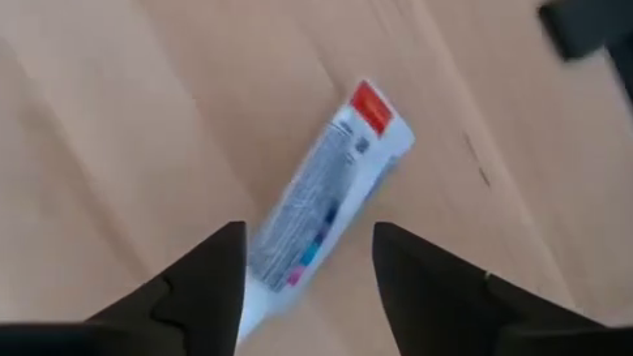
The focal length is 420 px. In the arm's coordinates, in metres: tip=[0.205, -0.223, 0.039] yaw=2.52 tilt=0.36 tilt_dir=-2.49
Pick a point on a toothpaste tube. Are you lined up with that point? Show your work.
Toothpaste tube: at (329, 198)
Going straight down, the gripper lands at: (293, 227)
Offset right in the image ≈ 0.013 m
Offset up in the image ≈ 0.009 m
Image right, in the arm's axes = (cos(yaw), sin(yaw)) = (cos(2.52), sin(2.52)) = (-0.813, 0.582)
Image up, in the arm's axes = (-sin(yaw), cos(yaw)) = (-0.582, -0.813)
Move = offset right * image right + offset up * image up = 0.013 * (-0.813, 0.582) + 0.009 * (-0.582, -0.813) = (-0.016, 0.000) m
New position = tip + move = (0.205, -0.223) + (-0.016, 0.000) = (0.189, -0.223) m
Distance to move = sqrt((-0.016)^2 + 0.000^2) = 0.016 m
Lined up (within 0.02 m)? 0.016 < 0.02, so yes
